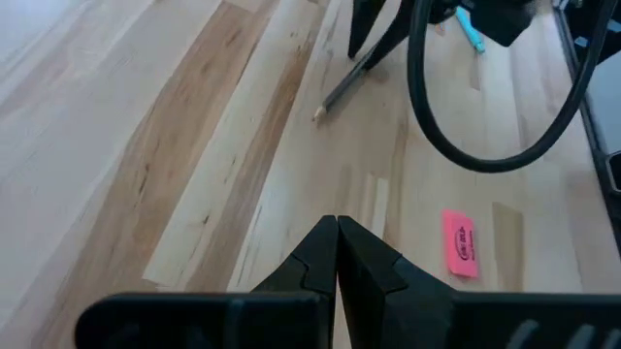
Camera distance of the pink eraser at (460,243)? around 22.6 cm
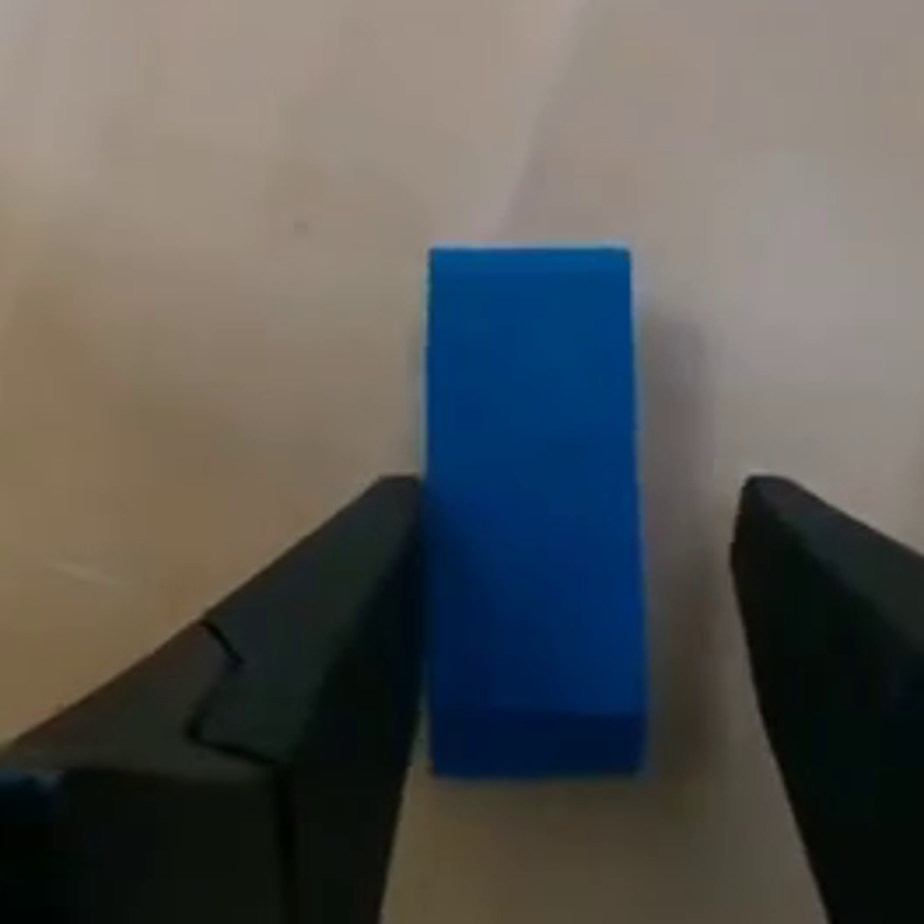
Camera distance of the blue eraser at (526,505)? around 9.2 cm
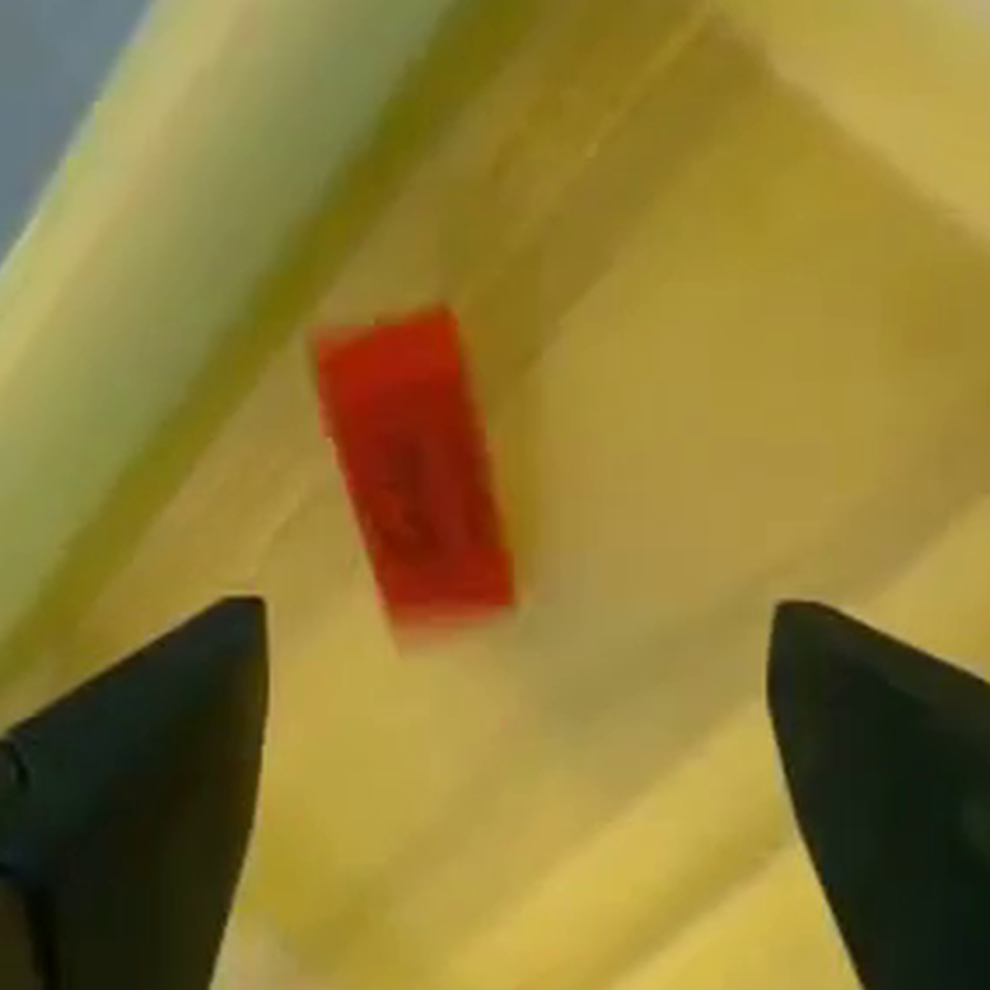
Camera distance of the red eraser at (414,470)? around 16.4 cm
